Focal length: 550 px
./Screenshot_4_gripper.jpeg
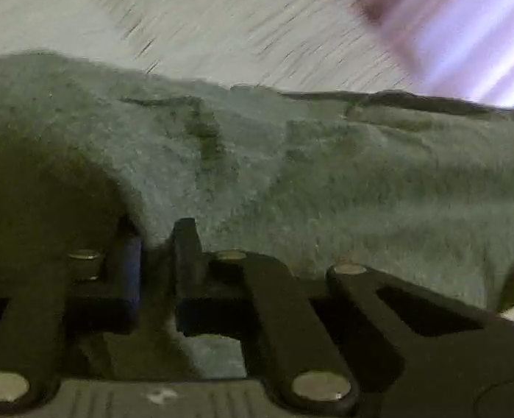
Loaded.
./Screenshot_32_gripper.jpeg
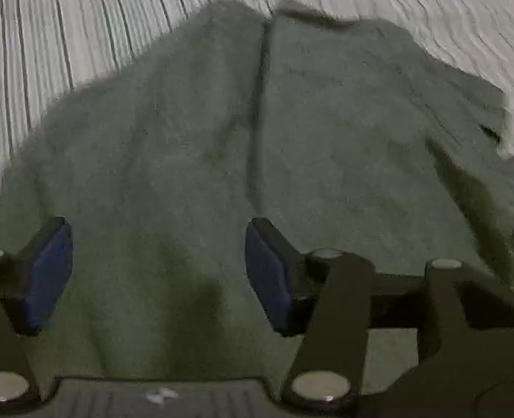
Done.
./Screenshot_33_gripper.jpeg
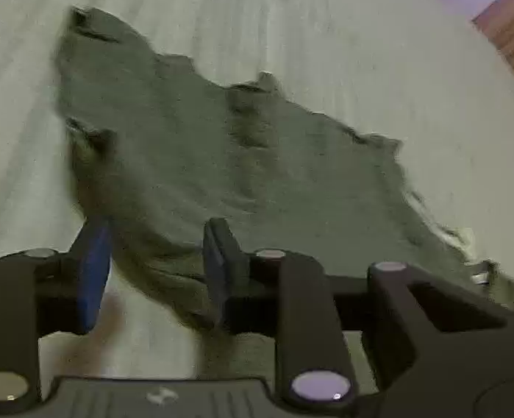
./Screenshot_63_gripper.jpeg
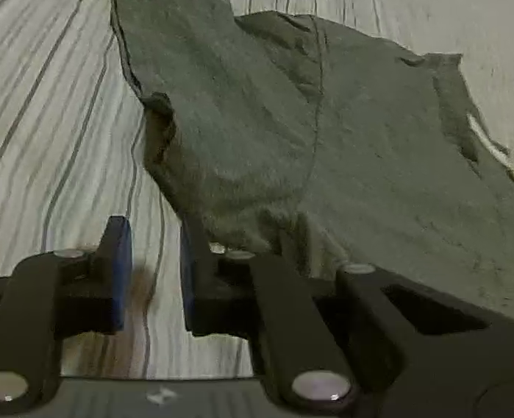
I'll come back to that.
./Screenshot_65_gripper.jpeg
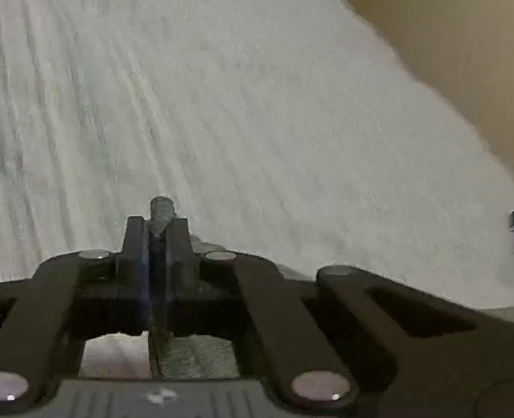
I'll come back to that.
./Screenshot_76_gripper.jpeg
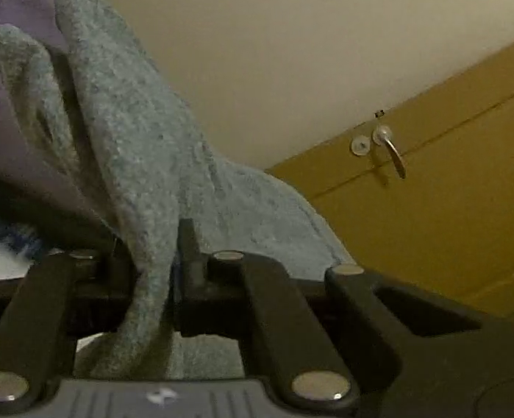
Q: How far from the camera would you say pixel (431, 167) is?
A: It's roughly 1.46 meters from the lens.
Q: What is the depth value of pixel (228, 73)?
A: Maybe 1.57 meters.
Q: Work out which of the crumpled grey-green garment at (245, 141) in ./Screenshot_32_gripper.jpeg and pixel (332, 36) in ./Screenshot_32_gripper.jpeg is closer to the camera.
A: The crumpled grey-green garment at (245, 141) in ./Screenshot_32_gripper.jpeg, I think.
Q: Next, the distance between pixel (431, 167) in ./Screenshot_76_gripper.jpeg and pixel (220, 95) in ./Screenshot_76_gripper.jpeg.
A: Close to 0.65 meters.
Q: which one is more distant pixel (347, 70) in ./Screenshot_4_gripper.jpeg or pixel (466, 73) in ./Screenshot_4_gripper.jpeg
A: Pixel (466, 73) in ./Screenshot_4_gripper.jpeg sits farther back.
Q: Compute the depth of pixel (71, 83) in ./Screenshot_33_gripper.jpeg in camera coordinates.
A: Maybe 0.22 meters.
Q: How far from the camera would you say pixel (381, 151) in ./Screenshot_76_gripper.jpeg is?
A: About 1.47 meters from the camera.
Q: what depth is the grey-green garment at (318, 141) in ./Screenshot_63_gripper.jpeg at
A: Somewhere near 0.29 meters.
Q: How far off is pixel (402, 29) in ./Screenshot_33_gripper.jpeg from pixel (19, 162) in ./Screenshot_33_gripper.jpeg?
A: About 0.70 meters apart.
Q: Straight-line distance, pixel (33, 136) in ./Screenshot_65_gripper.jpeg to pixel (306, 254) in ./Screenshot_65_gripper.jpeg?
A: Roughly 0.20 meters in a straight line.
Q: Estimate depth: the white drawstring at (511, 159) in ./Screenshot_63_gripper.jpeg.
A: Somewhere near 0.47 meters.
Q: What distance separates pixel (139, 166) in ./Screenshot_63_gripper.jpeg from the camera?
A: Roughly 0.21 meters.
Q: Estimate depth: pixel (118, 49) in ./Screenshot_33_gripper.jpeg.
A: It's about 0.25 meters away.
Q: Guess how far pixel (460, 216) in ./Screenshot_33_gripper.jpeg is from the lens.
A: It's roughly 0.52 meters from the lens.
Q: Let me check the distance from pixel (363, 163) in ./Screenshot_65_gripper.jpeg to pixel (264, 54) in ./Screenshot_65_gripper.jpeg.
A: 0.18 meters
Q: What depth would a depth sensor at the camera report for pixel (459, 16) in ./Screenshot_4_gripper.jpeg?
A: Roughly 1.53 meters.
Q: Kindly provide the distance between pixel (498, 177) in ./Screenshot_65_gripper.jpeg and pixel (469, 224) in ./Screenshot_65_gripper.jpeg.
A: ~0.42 meters
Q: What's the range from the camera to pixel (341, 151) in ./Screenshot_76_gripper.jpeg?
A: Estimated at 1.48 meters.
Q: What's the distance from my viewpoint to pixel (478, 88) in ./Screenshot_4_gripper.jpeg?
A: The depth is 1.61 meters.
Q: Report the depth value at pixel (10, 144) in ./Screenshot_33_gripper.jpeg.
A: Depth: 0.18 meters.
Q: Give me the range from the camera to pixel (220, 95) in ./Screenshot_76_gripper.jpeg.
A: I'd say 1.60 meters.
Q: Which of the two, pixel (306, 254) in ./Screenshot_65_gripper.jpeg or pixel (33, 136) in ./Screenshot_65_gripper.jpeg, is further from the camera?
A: The farther one is pixel (306, 254) in ./Screenshot_65_gripper.jpeg.
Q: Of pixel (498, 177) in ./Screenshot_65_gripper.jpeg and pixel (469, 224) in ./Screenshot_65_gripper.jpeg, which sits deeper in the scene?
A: Farther: pixel (498, 177) in ./Screenshot_65_gripper.jpeg
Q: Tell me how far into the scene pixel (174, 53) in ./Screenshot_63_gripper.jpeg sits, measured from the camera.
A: Around 0.26 meters.
